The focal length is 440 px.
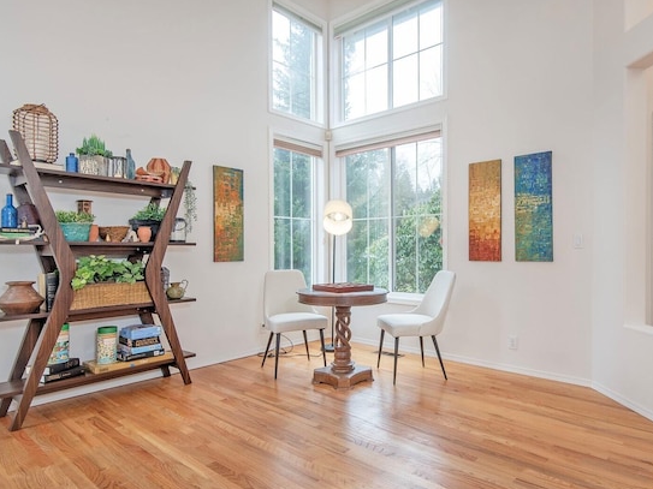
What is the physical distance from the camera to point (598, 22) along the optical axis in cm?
328

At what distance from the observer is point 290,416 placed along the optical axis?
277 cm

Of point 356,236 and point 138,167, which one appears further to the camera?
point 356,236

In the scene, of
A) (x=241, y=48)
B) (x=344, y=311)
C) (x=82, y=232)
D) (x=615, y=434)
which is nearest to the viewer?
(x=615, y=434)

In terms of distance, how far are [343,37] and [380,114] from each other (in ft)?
3.93

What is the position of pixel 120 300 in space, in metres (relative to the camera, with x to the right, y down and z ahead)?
(-1.43, 0.39, 3.11)

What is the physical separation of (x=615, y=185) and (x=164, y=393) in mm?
3559

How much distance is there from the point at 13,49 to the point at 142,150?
1002 millimetres

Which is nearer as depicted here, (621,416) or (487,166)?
(621,416)

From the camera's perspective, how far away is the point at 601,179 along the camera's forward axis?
3219mm

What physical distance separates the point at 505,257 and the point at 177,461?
2.93m

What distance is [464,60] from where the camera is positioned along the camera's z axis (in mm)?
4055

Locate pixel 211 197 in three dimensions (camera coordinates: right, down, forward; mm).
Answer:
(-1042, -423, 4022)

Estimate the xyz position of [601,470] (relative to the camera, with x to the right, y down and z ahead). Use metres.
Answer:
(1.30, 1.07, 2.05)

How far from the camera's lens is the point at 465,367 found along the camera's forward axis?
387 centimetres

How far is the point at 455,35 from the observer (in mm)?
4138

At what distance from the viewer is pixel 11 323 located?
295 centimetres

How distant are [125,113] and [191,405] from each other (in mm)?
2267

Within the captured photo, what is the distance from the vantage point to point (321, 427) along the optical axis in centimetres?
260

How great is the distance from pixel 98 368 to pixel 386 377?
212 cm

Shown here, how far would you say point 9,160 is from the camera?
9.11ft

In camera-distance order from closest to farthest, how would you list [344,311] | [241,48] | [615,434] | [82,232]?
1. [615,434]
2. [82,232]
3. [344,311]
4. [241,48]

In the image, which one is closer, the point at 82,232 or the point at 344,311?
the point at 82,232
